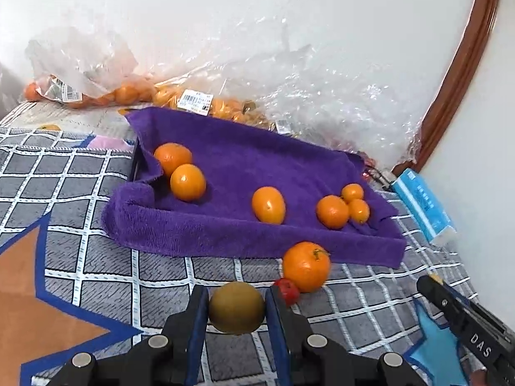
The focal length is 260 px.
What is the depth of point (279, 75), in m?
0.41
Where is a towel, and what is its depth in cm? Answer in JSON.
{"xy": [282, 156], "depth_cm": 38.0}
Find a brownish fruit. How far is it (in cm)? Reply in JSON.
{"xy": [236, 308], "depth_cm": 10.9}
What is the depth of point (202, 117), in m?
0.32
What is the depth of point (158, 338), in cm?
7.7
